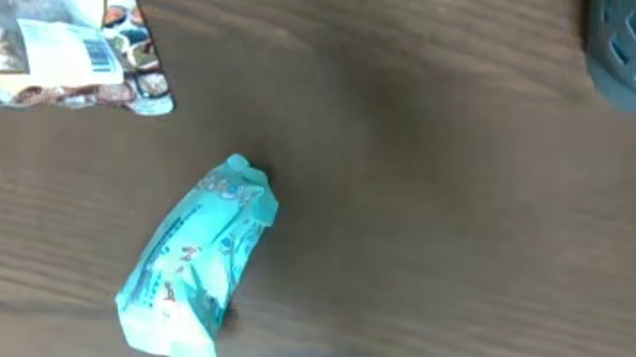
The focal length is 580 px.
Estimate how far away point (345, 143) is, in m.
0.362
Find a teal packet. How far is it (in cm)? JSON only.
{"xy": [174, 298], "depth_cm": 28.5}
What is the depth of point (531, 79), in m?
0.381
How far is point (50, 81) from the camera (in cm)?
32.1
